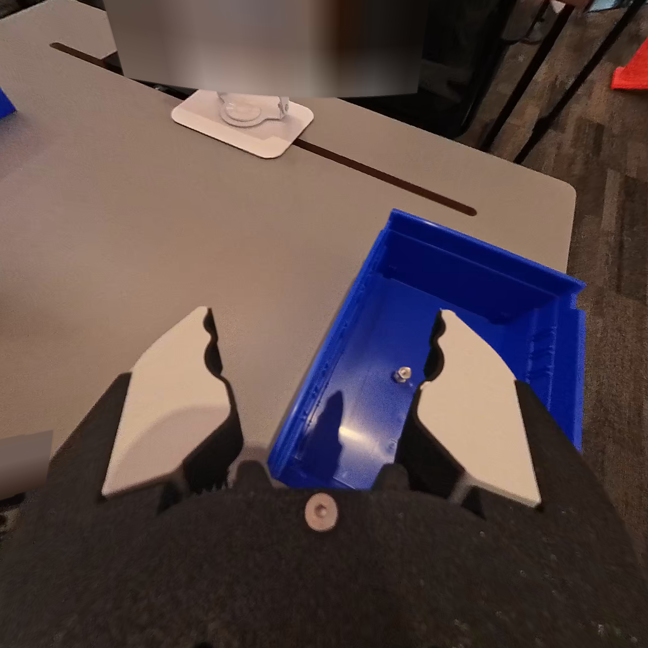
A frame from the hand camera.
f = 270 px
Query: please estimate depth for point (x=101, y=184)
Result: Maybe 41.9 centimetres.
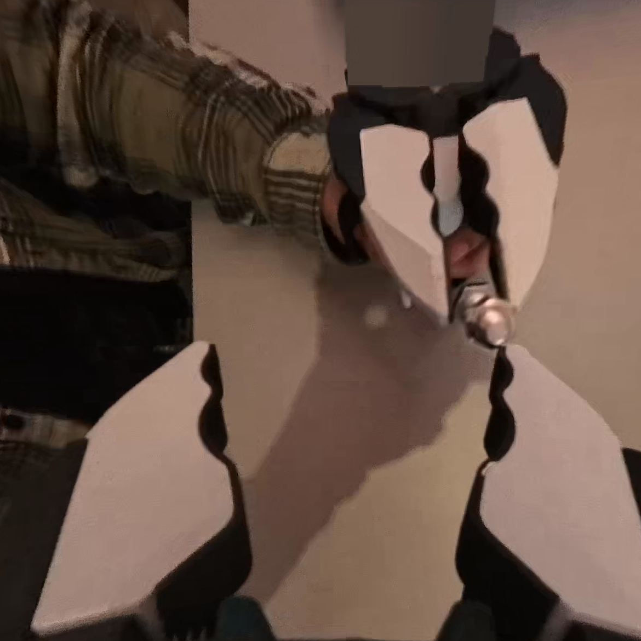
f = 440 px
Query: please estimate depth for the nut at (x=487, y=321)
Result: Maybe 11.9 centimetres.
